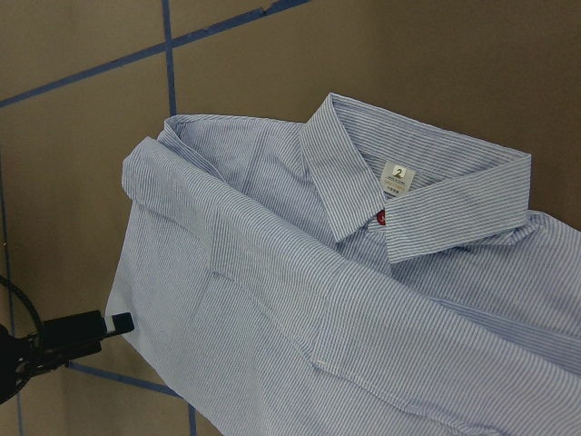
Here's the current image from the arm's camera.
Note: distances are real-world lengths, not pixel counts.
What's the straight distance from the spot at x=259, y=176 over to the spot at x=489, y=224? Somewhere around 20.3 cm.
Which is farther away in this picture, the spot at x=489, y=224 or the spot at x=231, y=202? Looks like the spot at x=231, y=202.
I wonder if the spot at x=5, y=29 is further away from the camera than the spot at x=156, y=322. yes
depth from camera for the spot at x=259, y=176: Close to 39.1 cm.
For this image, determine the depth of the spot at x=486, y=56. Around 30.0 cm.
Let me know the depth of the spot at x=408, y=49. Approximately 32.6 cm.
